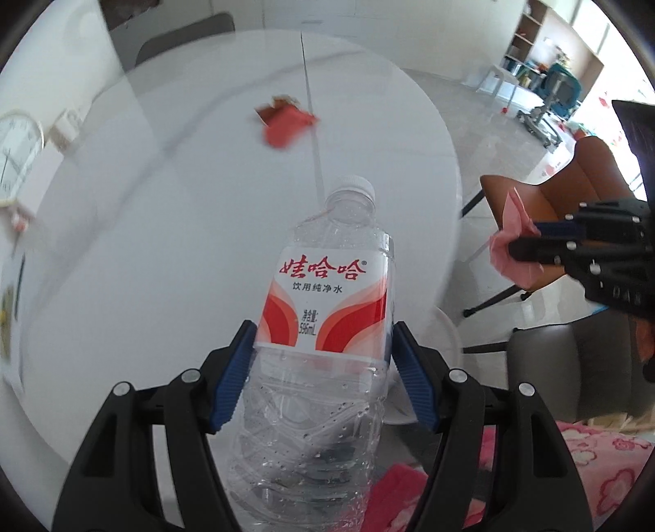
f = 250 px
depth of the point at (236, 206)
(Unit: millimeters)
approximately 282 millimeters
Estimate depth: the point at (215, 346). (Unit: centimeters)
approximately 22.3 centimeters
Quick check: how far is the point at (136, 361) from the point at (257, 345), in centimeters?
approximately 23.0 centimeters
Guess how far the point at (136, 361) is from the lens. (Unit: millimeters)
approximately 209 millimeters
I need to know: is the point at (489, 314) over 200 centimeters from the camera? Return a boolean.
false
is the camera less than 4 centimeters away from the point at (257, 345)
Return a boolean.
false
